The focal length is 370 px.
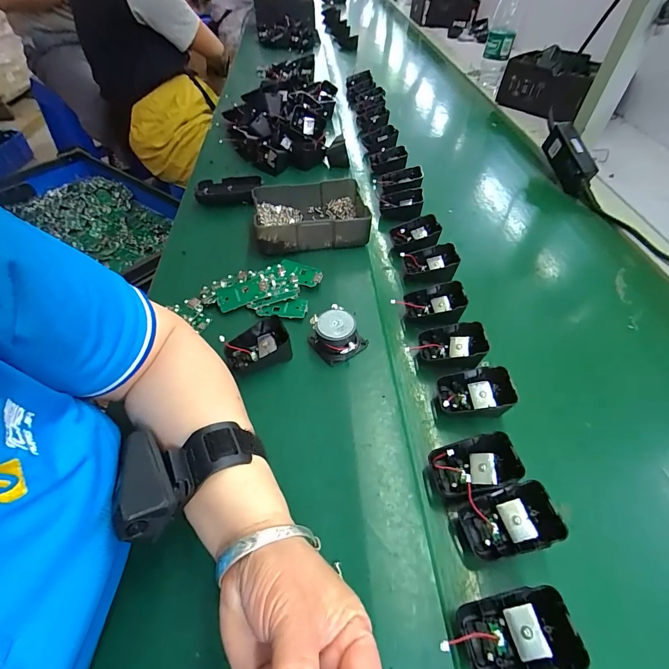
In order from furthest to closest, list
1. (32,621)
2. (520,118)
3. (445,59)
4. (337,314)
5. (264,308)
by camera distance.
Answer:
(445,59)
(520,118)
(264,308)
(337,314)
(32,621)

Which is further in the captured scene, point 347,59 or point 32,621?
point 347,59

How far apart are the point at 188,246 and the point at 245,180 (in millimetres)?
170

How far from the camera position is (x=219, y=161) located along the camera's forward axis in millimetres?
733

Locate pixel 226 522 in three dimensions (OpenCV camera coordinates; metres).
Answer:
(-0.067, 0.116, 0.227)

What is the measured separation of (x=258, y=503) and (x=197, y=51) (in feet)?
4.833

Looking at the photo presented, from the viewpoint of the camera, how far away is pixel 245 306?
0.457 metres

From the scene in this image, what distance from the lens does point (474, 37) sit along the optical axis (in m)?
1.349

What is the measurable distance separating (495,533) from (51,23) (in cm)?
194.7

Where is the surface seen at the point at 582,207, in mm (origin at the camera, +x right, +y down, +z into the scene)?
(443, -227, 654)

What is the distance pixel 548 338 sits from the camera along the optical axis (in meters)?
1.026

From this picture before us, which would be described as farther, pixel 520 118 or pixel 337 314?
pixel 520 118

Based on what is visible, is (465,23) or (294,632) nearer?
(294,632)

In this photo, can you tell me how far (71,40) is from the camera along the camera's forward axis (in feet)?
4.210

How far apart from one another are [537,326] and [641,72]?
623 mm

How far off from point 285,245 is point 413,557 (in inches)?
15.79

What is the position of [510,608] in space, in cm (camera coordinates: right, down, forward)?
(12.1, 18.8, 25.2)

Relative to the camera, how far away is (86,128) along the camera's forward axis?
1.506 meters

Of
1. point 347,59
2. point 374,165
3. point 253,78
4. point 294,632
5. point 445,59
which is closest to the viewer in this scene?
point 294,632

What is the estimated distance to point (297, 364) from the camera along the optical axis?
40.2 cm

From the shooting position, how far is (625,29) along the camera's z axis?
59.8 cm

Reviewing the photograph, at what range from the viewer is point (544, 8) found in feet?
3.009

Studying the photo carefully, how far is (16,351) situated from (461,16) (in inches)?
76.55
